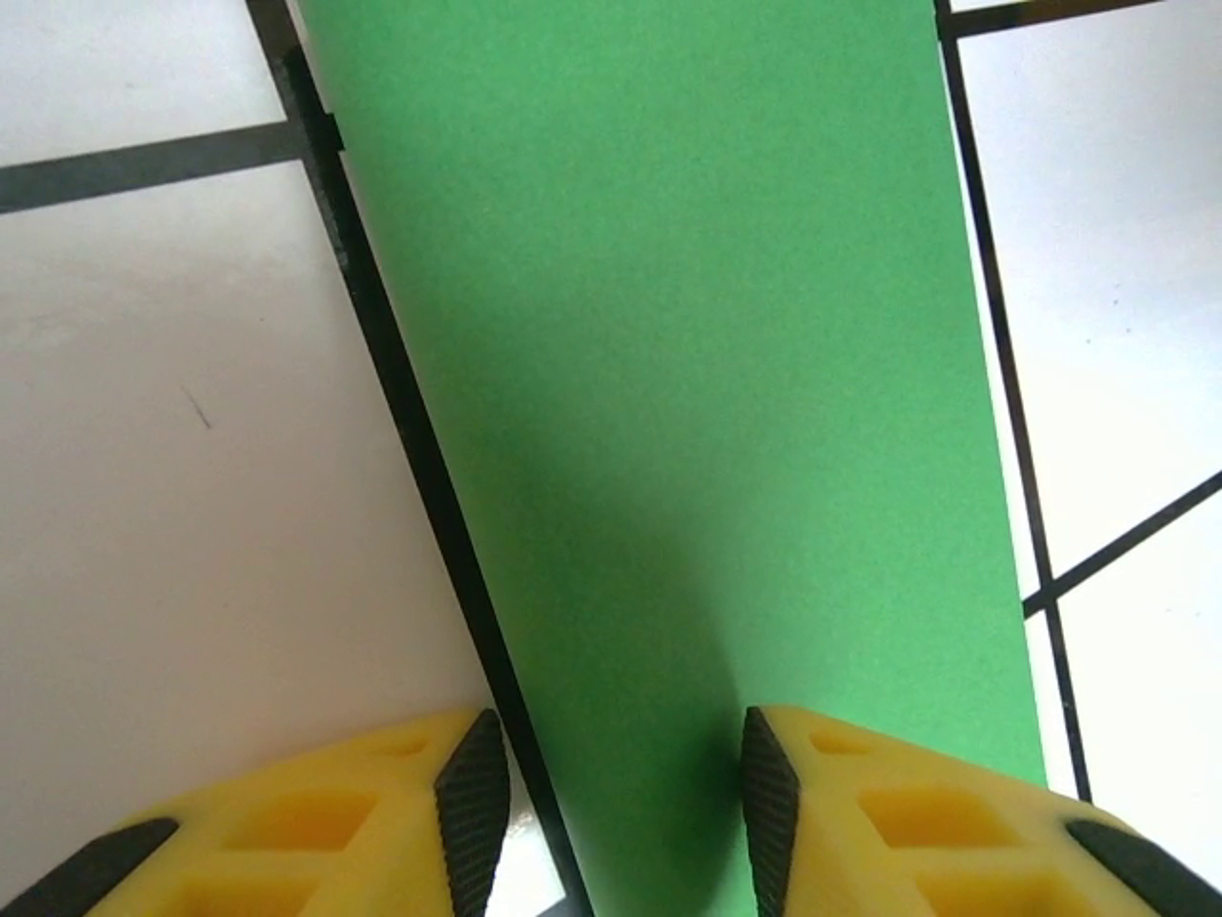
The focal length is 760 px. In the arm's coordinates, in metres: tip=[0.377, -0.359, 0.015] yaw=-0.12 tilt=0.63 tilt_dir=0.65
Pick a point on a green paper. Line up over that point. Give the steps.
Green paper: at (688, 383)
Going straight down, the gripper lands at: (601, 724)
Offset right in the image ≈ 0.013 m
Offset up in the image ≈ 0.045 m
Image right, in the arm's axes = (cos(yaw), sin(yaw)) = (cos(-0.12), sin(-0.12)) = (0.993, -0.120)
Image up, in the arm's axes = (-sin(yaw), cos(yaw)) = (0.120, 0.993)
Move = offset right · image right + offset up · image up = 0.013 · (0.993, -0.120) + 0.045 · (0.120, 0.993) = (0.018, 0.043) m
New position = tip + move = (0.377, -0.359) + (0.018, 0.043) = (0.395, -0.316) m
Length of the move = √(0.018² + 0.043²) = 0.047 m
Lined up to begin with (within 0.02 m)? 0.047 ≥ 0.02, so no
